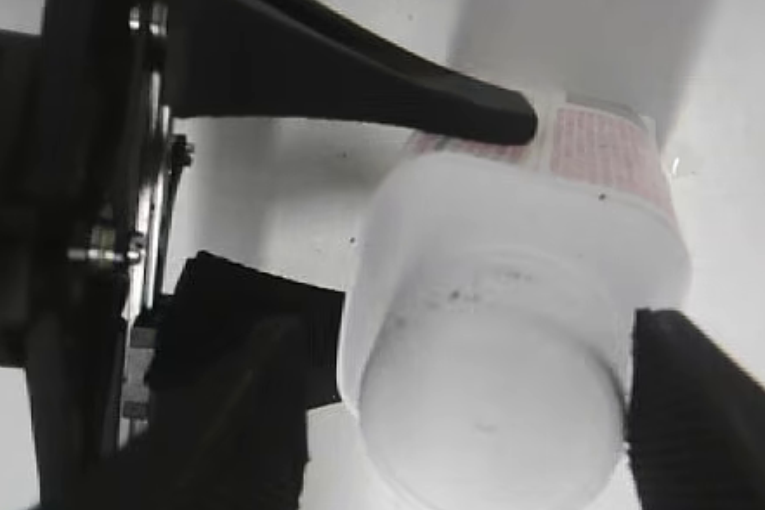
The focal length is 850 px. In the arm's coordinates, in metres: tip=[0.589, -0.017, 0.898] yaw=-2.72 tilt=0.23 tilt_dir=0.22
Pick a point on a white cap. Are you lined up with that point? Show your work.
White cap: pixel (491, 410)
Where the gripper would land: (469, 376)
Gap right in the picture ≈ 0.004 m
Gap up in the picture ≈ -0.003 m
Picture right, in the arm's axes = (cos(yaw), sin(yaw)) = (cos(-2.72), sin(-2.72)) = (-0.912, -0.409)
Picture up, in the arm's axes = (-sin(yaw), cos(yaw)) = (0.409, -0.912)
Move = gap right × picture right + gap up × picture up = 0.004 × (-0.912, -0.409) + (-0.003) × (0.409, -0.912) = (-0.005, 0.001) m
Goal = tip + move = (0.589, -0.017) + (-0.005, 0.001) = (0.584, -0.016) m
Distance to move = √((-0.005)² + 0.001²) = 0.005 m
Lined up (within 0.02 m)? 0.005 < 0.02, so yes
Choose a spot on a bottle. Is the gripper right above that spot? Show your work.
Bottle: pixel (510, 264)
Where the gripper would land: (469, 376)
Gap right in the picture ≈ 0.004 m
Gap up in the picture ≈ 0.011 m
Picture right, in the arm's axes = (cos(yaw), sin(yaw)) = (cos(-2.72), sin(-2.72)) = (-0.912, -0.409)
Picture up, in the arm's axes = (-sin(yaw), cos(yaw)) = (0.409, -0.912)
Move = gap right × picture right + gap up × picture up = 0.004 × (-0.912, -0.409) + 0.011 × (0.409, -0.912) = (0.001, -0.012) m
Goal = tip + move = (0.589, -0.017) + (0.001, -0.012) = (0.590, -0.029) m
Distance to move = √(0.001² + (-0.012)²) = 0.012 m
Lined up (within 0.02 m)? 0.012 < 0.02, so yes
